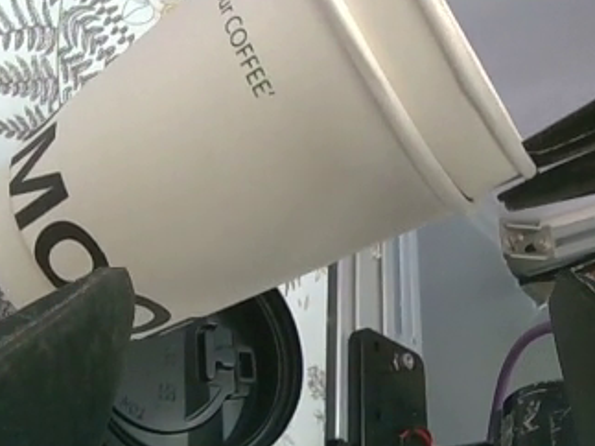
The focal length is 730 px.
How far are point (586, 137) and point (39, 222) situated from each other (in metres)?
0.127

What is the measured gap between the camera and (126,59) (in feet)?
0.573

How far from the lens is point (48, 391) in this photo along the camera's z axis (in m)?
0.112

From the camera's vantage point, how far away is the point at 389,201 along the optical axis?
0.155 meters

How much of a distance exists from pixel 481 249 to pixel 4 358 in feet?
1.812

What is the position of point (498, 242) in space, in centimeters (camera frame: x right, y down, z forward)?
(18.5, 1.8, 65.3)

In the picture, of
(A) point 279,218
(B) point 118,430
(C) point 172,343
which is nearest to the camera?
(A) point 279,218

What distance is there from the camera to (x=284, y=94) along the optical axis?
0.146m

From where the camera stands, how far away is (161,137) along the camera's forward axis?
0.160 metres

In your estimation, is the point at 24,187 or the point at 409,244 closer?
the point at 24,187

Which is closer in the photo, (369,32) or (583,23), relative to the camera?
(369,32)

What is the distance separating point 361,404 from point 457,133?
0.910 ft

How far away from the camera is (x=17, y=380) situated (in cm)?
10.3

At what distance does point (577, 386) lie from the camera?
0.131m

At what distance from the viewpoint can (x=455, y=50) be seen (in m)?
0.133

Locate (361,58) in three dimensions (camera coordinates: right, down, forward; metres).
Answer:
(0.012, -0.032, 0.137)

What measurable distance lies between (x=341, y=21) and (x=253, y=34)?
21 mm

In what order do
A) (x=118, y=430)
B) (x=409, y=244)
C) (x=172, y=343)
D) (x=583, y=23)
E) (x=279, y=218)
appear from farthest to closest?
1. (x=409, y=244)
2. (x=583, y=23)
3. (x=172, y=343)
4. (x=118, y=430)
5. (x=279, y=218)

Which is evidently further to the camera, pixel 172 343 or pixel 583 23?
pixel 583 23

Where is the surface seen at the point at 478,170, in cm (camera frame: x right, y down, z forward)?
(3.8, -1.1, 15.1)

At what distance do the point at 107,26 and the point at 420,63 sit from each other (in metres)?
0.240

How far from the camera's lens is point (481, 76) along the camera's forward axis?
0.449 ft

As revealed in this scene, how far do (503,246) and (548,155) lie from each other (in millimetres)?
523
